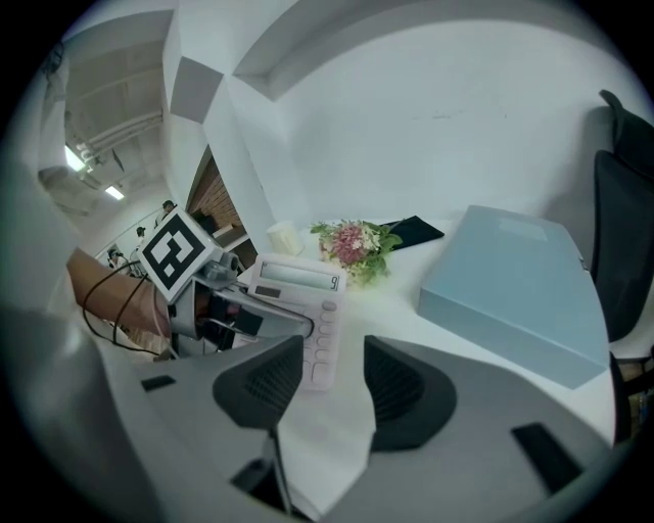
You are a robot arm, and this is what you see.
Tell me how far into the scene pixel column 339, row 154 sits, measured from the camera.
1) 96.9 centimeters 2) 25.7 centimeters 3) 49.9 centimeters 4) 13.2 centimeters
3) 49.9 centimeters
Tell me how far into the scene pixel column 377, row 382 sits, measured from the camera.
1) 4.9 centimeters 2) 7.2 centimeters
2) 7.2 centimeters
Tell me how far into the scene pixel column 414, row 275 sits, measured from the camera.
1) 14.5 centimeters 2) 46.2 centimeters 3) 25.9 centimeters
3) 25.9 centimeters
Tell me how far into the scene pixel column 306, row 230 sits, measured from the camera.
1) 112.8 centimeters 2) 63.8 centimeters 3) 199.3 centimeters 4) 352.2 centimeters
2) 63.8 centimeters
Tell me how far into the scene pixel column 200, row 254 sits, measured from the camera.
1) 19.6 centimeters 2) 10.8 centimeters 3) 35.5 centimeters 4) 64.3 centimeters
2) 10.8 centimeters
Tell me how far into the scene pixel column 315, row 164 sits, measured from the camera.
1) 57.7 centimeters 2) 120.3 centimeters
1) 57.7 centimeters
